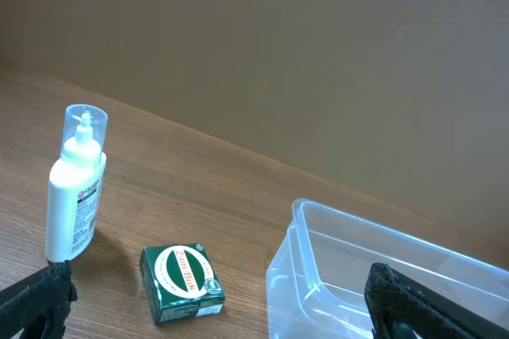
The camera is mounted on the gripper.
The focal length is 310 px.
Input: For the white bottle at 76,170, what's the left/right correction for the gripper? Give it in centimetres.
Output: Left: 10.8 cm
Input: Where along the depth axis is the green Zam-Buk box at 186,293, counting from the camera? Give it in centimetres.
Output: 25.9 cm
Input: Must the end effector translate rightward to align with the green Zam-Buk box at 186,293?
Output: No
